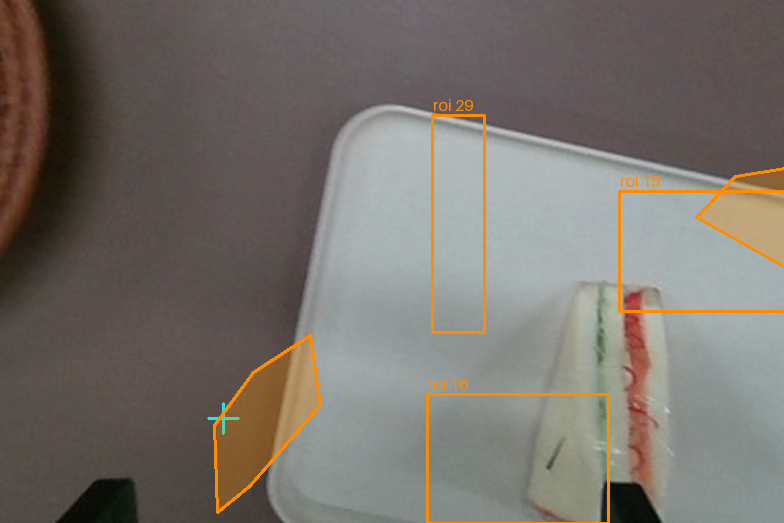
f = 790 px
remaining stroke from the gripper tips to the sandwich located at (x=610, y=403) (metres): 0.268
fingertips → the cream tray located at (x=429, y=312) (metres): 0.303
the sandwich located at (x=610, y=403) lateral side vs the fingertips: right
